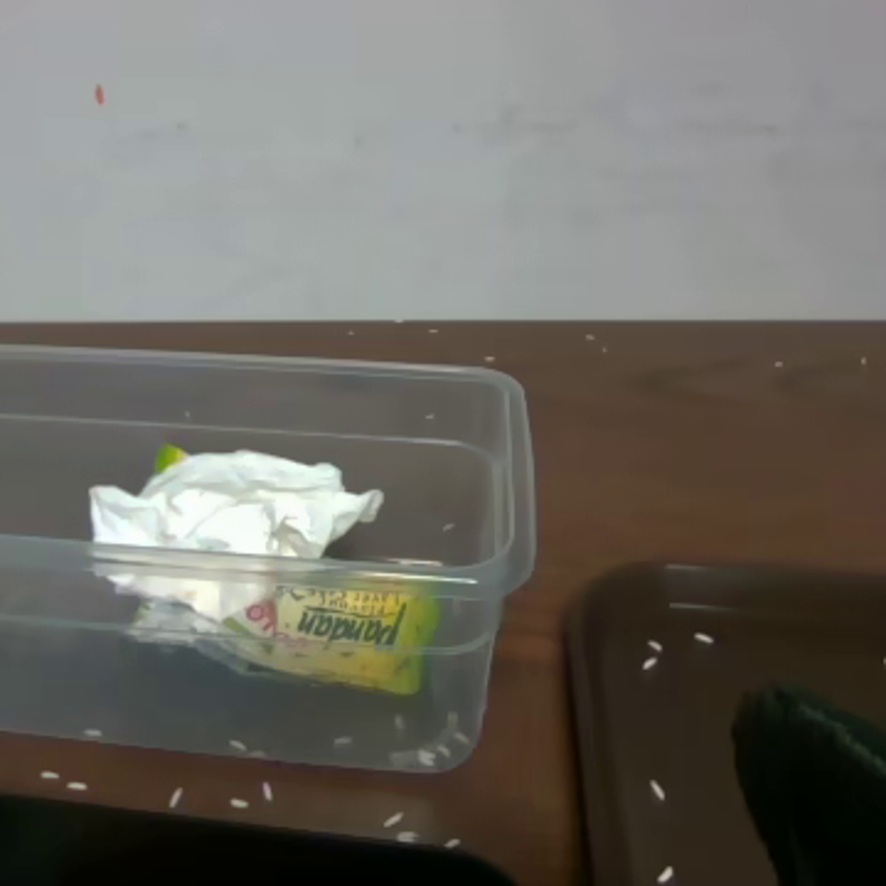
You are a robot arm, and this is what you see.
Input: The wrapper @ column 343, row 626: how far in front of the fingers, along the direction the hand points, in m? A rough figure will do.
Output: 0.12 m along the approach axis.
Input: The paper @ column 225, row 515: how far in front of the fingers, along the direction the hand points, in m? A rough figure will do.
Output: 0.20 m along the approach axis.
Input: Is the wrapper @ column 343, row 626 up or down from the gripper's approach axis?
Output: It's down.
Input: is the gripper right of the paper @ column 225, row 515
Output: Yes
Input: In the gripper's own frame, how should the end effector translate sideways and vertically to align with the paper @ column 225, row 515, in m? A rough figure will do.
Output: You'd move 0.05 m to the left and 0.09 m down.
